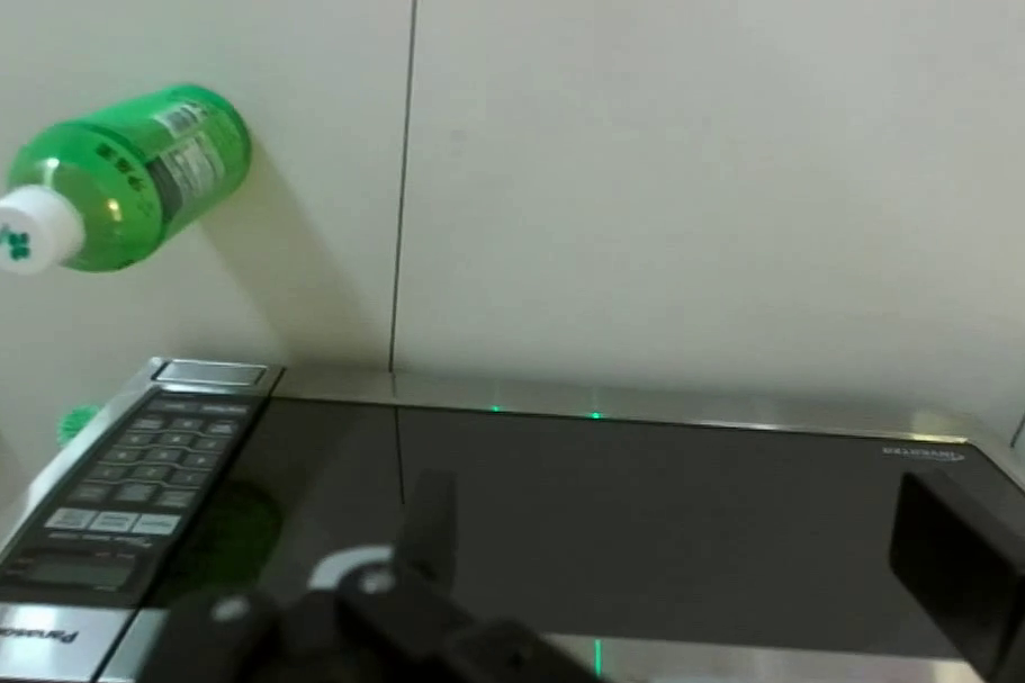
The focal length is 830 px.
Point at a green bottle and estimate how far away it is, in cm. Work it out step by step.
Position in the image: (119, 176)
Edge pixels: (89, 114), (137, 261)
Span in pixels = sqrt((137 - 89)**2 + (261 - 114)**2) = 155 px
Real span ~ 6.6 cm
Distance from the camera = focal length * real span / span in pixels = 830 * 6.6 / 155 = 35.3 cm
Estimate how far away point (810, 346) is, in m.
0.566
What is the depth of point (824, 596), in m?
0.380
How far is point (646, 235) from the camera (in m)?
0.528
